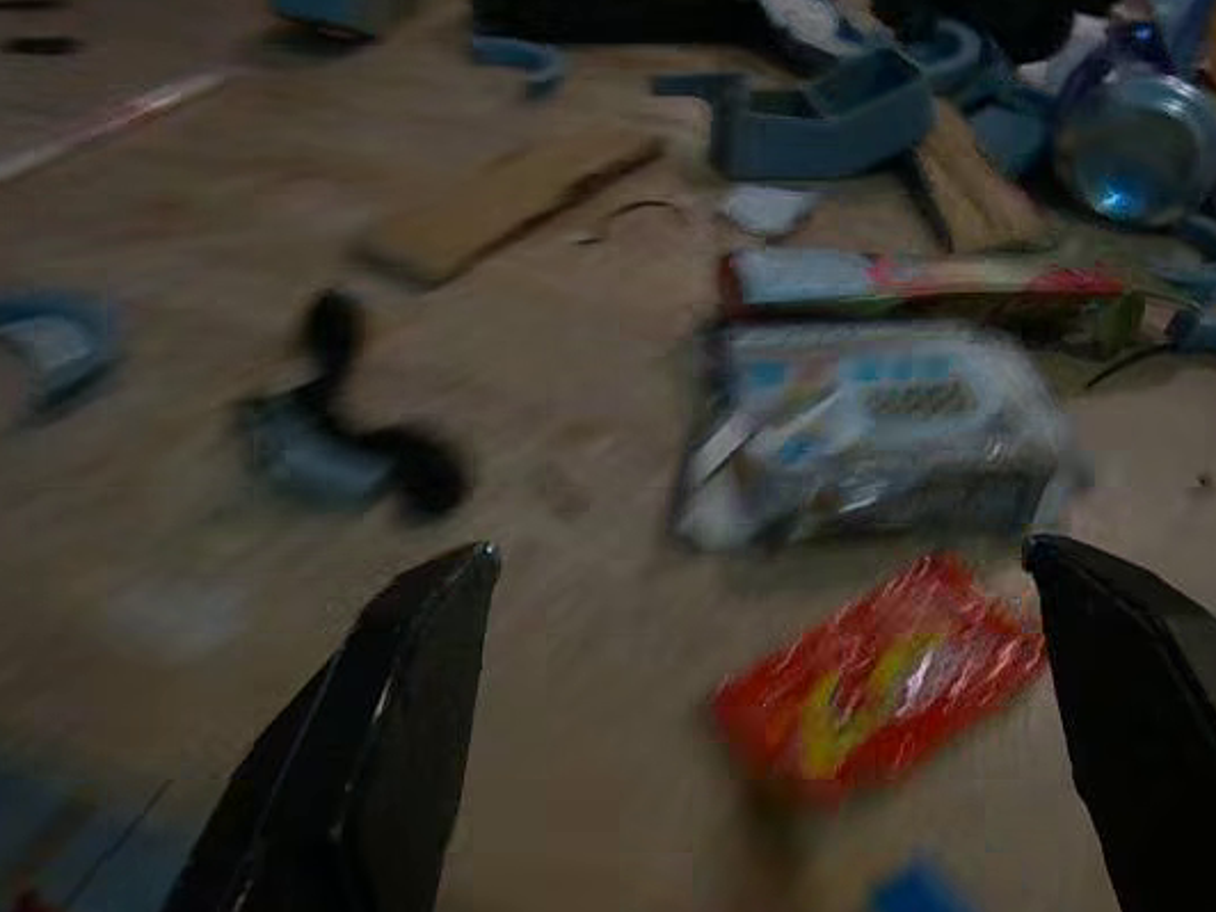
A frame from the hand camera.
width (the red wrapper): 3.8 cm.
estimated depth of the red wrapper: 20.5 cm.
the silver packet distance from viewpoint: 24.6 cm.
